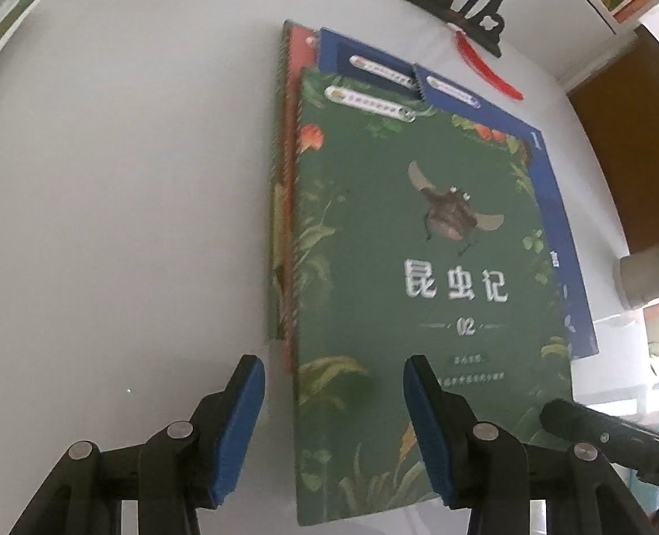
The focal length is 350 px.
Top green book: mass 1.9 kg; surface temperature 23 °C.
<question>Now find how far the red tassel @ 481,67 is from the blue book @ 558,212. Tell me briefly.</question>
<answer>The 3D distance between the blue book @ 558,212 and the red tassel @ 481,67 comes to 19.4 cm.</answer>
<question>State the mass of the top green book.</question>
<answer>1.9 kg</answer>
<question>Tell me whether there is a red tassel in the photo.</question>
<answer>Yes, there is a red tassel.</answer>
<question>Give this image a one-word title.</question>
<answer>Books</answer>
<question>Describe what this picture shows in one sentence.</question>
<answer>A black gripper with blue pads reaches toward a stack of books on a white surface, with a green book bearing an insect illustration on top.</answer>
